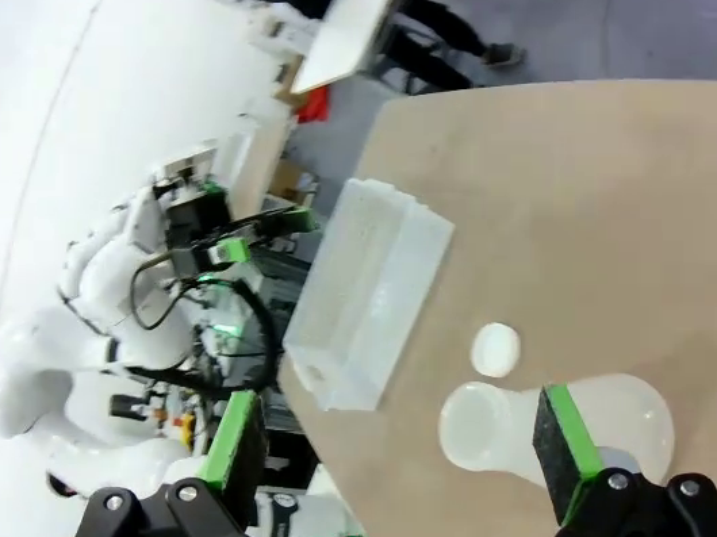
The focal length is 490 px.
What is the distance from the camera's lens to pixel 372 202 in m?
0.742

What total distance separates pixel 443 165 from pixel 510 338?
0.297 m

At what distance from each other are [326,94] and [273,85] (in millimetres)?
690

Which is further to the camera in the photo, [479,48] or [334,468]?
[479,48]

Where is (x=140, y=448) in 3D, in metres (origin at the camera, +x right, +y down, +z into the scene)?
(-0.367, 0.298, 0.722)

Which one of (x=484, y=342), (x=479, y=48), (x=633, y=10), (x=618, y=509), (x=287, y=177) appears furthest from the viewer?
(x=287, y=177)

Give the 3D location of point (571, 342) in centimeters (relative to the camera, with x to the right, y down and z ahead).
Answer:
(18.7, 6.6, 39.8)

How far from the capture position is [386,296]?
58.4 cm

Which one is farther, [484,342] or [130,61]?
[130,61]

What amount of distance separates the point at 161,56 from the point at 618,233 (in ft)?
14.673

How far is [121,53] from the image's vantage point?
3.757 meters

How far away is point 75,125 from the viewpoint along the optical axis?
378.5cm

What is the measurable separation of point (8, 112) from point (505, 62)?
13.806ft

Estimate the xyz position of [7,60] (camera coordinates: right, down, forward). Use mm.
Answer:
(-3264, -1901, 3377)

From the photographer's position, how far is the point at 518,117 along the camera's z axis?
1.788 feet

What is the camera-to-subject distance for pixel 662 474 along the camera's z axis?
0.274m

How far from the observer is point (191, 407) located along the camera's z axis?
2.051 meters

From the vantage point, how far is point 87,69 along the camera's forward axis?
3.687 meters

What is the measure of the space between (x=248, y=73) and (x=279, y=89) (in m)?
0.408

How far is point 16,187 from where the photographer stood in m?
3.726

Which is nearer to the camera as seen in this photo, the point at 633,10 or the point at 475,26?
the point at 633,10

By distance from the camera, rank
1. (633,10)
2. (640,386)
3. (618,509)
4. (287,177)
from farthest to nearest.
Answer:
1. (287,177)
2. (633,10)
3. (640,386)
4. (618,509)

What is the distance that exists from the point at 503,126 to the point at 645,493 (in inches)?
21.33
